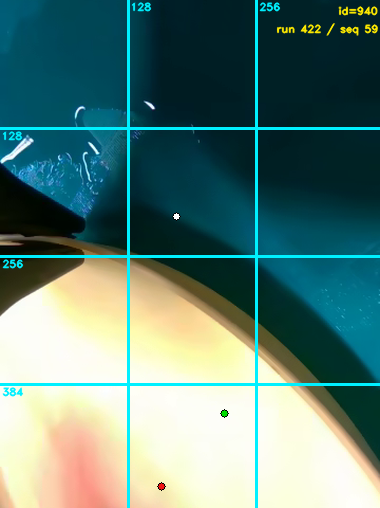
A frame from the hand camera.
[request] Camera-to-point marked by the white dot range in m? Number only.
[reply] 0.089
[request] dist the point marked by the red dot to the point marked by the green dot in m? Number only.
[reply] 0.040
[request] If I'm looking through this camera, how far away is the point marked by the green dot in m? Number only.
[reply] 0.095
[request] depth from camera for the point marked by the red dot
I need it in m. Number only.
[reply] 0.112
